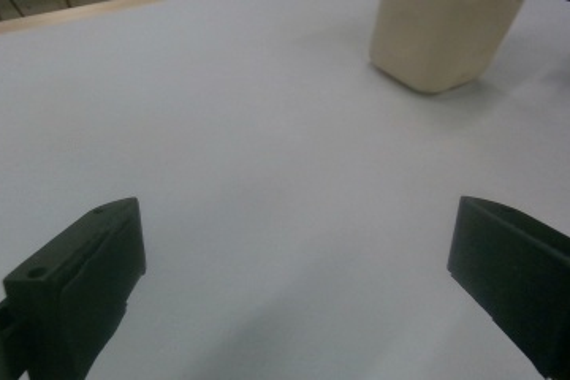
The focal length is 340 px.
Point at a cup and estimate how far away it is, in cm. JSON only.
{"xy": [440, 40], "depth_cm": 24.2}
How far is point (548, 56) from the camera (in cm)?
33.7
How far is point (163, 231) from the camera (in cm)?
18.3
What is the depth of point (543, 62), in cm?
32.6
